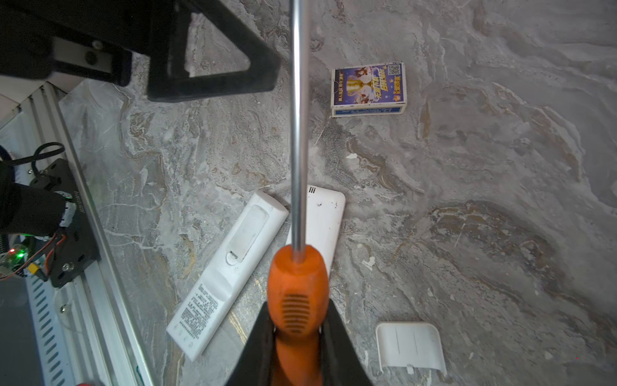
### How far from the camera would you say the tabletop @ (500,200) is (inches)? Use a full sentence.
Along the camera's viewing axis, the tabletop @ (500,200) is 8.7 inches out.

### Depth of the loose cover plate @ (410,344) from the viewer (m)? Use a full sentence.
Measured from the camera, the loose cover plate @ (410,344) is 0.203 meters away.

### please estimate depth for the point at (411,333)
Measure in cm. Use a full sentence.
From the viewpoint of this photo, the point at (411,333) is 20.5 centimeters away.

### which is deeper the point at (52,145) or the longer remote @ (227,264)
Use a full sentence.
For the point at (52,145) versus the longer remote @ (227,264), the deeper object is the point at (52,145).

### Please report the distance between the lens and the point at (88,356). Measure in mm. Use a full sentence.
The camera is separated from the point at (88,356) by 268 millimeters.

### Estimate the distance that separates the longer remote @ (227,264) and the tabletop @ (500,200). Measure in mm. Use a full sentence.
distance from the longer remote @ (227,264) to the tabletop @ (500,200) is roughly 297 millimeters

